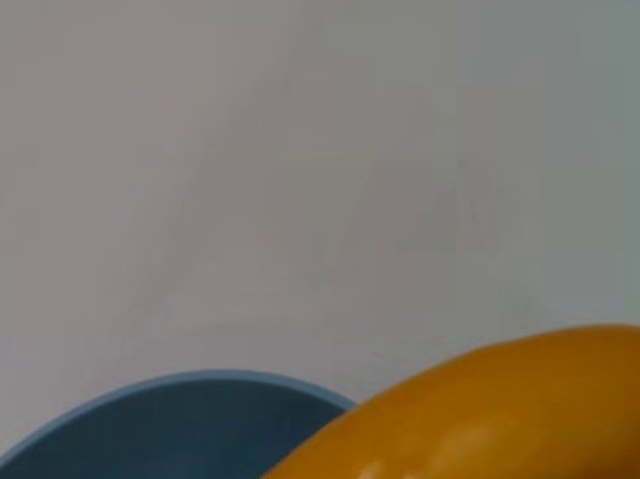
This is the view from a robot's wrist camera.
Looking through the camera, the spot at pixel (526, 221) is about twelve inches away.
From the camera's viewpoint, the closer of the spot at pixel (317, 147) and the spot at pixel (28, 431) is the spot at pixel (28, 431).
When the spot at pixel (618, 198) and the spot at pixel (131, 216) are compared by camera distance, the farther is the spot at pixel (131, 216).
